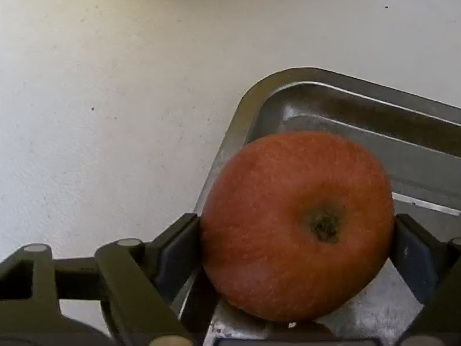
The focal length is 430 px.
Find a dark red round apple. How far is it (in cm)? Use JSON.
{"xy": [296, 225], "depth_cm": 11.5}
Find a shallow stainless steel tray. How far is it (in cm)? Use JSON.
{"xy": [386, 116], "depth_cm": 20.7}
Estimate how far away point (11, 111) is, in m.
0.186
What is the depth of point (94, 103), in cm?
19.8
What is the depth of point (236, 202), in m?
0.121
